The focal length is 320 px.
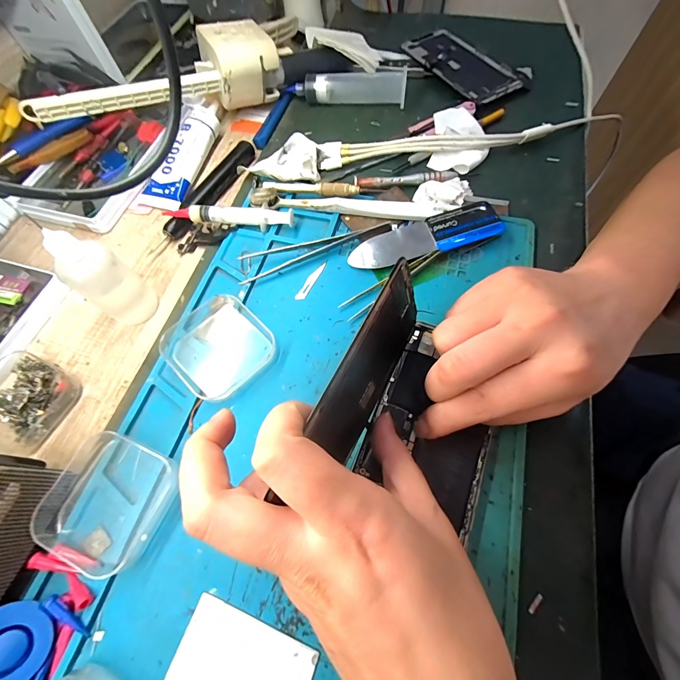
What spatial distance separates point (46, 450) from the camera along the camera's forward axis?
8.37 inches

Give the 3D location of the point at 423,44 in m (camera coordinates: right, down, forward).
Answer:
(0.096, -0.340, 0.368)

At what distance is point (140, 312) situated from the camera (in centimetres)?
24.5

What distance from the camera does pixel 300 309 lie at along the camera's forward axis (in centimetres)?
24.4

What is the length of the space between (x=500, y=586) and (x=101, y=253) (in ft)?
0.99

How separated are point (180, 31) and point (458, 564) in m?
0.60

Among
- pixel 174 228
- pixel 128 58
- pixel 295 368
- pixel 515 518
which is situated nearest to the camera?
pixel 515 518

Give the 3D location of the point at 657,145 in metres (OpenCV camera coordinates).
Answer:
(0.646, -0.394, 0.651)

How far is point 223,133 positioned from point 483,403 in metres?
0.37

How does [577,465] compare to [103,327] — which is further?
[103,327]

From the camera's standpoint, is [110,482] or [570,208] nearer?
[110,482]

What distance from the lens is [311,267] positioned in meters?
0.26

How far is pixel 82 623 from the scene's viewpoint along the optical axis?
165mm

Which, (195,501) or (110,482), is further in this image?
(110,482)

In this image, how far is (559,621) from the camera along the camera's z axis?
0.527 feet

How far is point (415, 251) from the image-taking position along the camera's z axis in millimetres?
251

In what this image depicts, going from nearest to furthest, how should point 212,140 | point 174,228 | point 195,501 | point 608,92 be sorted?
point 195,501 → point 174,228 → point 212,140 → point 608,92

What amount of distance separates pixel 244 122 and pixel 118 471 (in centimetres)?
35.5

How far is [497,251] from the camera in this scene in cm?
25.4

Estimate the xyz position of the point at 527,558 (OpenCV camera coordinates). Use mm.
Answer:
(100, 117, 171)

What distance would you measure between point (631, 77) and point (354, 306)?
0.94 m

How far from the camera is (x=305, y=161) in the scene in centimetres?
29.1

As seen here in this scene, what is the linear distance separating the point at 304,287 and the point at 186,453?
0.15 m
